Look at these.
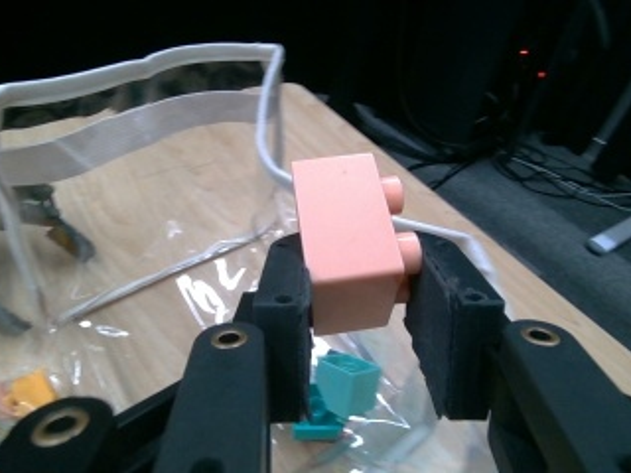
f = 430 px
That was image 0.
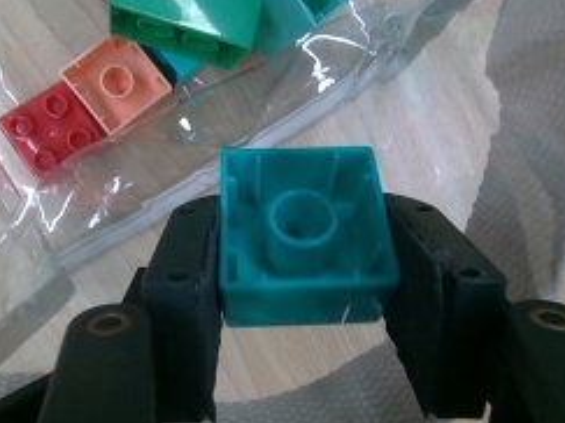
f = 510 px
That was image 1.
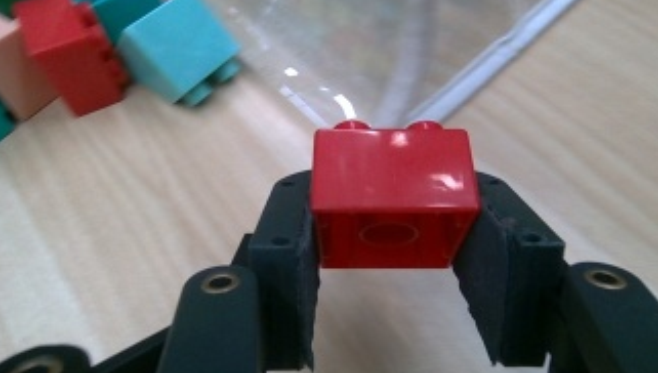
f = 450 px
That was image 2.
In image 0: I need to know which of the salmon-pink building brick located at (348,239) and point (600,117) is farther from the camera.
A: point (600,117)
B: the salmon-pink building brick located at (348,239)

A

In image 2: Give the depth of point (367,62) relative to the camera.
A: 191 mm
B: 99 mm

A

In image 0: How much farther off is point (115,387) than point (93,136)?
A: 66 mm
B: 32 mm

A

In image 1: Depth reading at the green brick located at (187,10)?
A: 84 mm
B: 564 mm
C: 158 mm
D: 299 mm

C

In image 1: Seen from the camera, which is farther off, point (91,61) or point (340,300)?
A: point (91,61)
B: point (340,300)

A

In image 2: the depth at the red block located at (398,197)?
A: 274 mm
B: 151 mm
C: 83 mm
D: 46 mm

C

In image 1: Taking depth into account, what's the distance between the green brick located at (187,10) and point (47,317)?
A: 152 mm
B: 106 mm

A

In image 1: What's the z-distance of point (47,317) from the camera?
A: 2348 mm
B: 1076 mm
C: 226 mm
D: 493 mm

C

